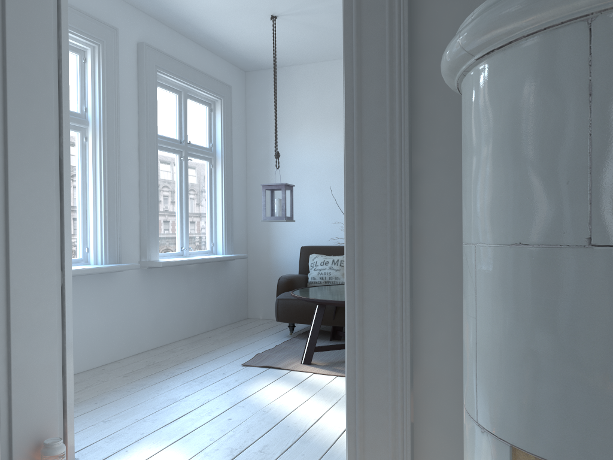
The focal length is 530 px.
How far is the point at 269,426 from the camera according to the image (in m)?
2.67

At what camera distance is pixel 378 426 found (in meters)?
1.40

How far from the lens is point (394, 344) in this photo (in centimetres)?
138

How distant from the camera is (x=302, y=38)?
5.03 metres

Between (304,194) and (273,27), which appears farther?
(304,194)

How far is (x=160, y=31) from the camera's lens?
4.60 metres

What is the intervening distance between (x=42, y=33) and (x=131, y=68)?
2.28 m

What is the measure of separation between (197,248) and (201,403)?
243cm

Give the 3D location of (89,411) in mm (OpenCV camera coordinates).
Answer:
(-1195, 943, 2922)

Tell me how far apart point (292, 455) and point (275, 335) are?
9.03 feet

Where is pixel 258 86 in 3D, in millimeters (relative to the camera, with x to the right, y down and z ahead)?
(-544, -1729, 5994)

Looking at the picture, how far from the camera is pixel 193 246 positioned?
5.20m

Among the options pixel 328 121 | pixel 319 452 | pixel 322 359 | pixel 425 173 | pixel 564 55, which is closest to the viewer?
pixel 564 55

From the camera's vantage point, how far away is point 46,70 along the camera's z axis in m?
2.10

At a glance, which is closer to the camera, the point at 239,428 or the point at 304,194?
the point at 239,428

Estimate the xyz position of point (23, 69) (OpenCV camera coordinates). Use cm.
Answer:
(-107, -64, 200)

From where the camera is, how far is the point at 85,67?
3.86 m

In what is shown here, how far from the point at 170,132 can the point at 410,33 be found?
3.83 metres

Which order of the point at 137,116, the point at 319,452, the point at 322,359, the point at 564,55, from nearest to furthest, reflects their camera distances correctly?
the point at 564,55, the point at 319,452, the point at 322,359, the point at 137,116

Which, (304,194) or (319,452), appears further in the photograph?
(304,194)

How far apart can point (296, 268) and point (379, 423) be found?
4.47 meters

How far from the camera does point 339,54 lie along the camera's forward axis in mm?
5481

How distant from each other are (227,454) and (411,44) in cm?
184
